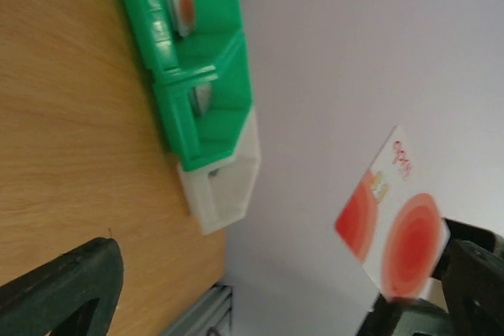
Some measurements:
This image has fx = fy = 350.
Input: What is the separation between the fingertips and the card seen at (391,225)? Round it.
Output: Around 7 centimetres, I'd say.
